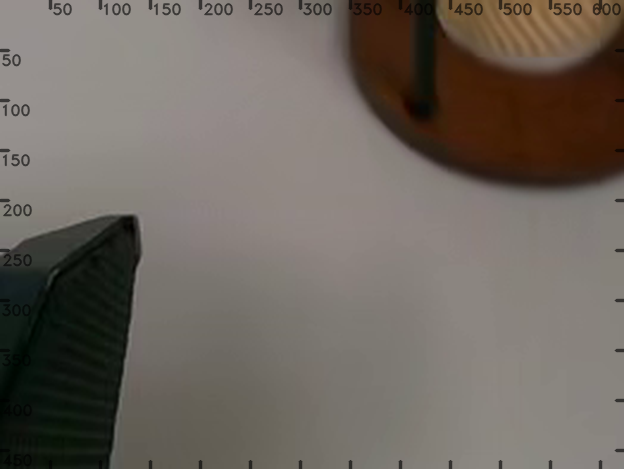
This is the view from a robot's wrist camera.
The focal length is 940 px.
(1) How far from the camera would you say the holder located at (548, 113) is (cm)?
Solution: 24.4 centimetres
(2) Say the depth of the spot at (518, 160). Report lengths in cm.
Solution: 23.8 centimetres
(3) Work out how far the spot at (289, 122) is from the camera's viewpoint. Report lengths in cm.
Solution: 25.8 centimetres
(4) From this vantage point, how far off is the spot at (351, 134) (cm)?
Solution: 25.5 centimetres
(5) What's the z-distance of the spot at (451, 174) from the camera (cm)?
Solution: 24.7 centimetres
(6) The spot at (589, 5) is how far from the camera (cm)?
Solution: 22.5 centimetres
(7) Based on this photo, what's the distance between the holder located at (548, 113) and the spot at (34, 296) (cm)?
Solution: 19.2 centimetres
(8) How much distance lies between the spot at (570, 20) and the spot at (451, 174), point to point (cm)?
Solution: 4.9 centimetres
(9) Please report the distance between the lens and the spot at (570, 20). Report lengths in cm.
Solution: 23.0 centimetres
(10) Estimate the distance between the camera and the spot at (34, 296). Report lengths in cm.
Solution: 7.4 centimetres
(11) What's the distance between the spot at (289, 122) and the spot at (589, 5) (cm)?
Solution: 8.4 centimetres
